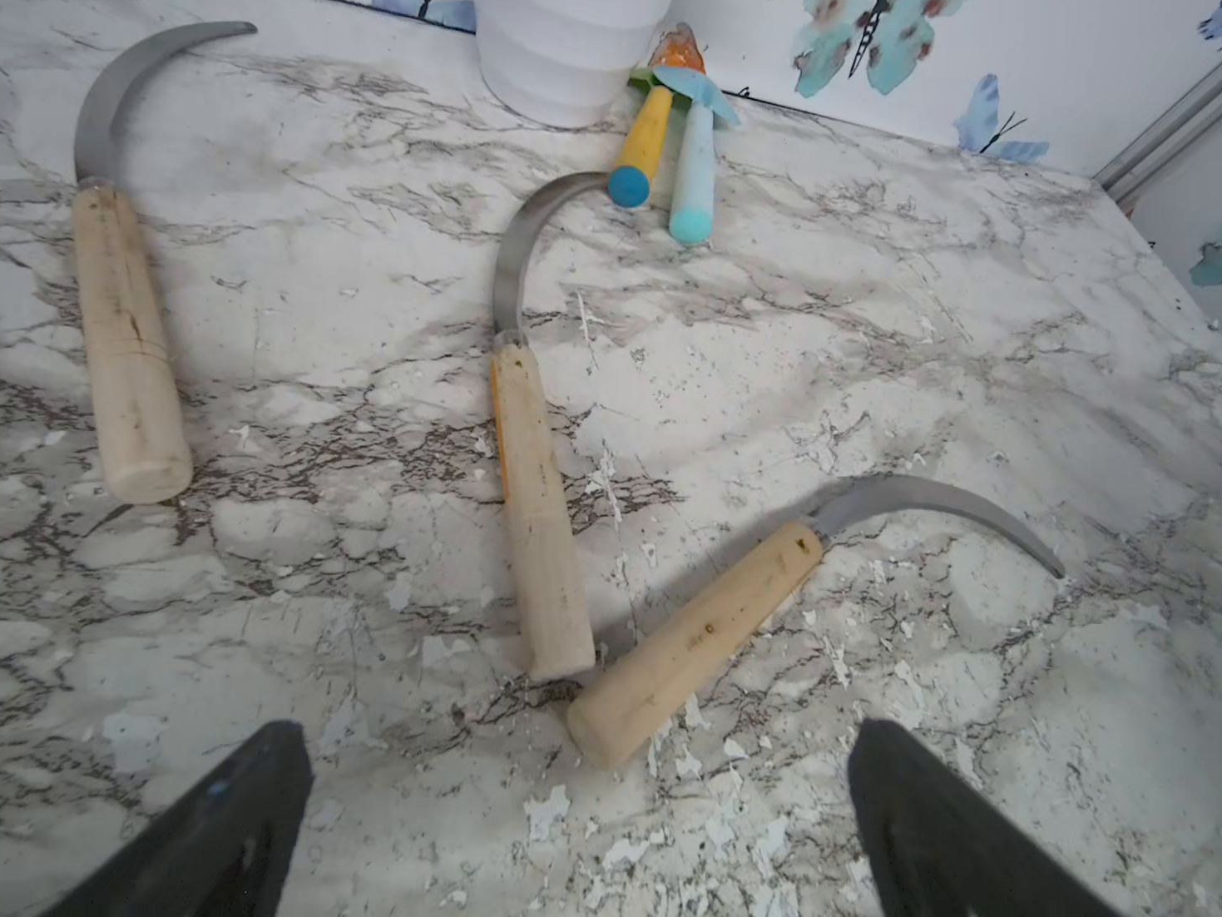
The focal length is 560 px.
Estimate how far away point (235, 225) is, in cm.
25.9
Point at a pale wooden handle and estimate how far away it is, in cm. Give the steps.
Location: (620, 711)
Edges: (674, 617), (722, 669)
Apparent span = √((722 - 674)² + (669 - 617)²) = 71 px
Real span ≈ 2.4 cm
Depth = focal length · real span / apparent span = 560 · 2.4 / 71 = 18.9 cm
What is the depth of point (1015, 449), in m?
0.331
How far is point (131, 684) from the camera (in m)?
0.169
